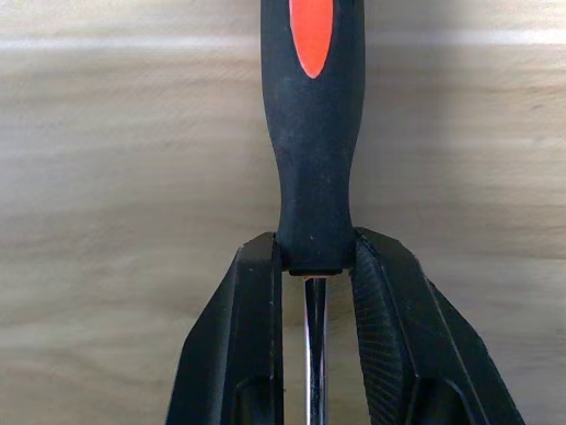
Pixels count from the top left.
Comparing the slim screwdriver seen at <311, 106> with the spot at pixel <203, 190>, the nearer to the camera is the slim screwdriver seen at <311, 106>.
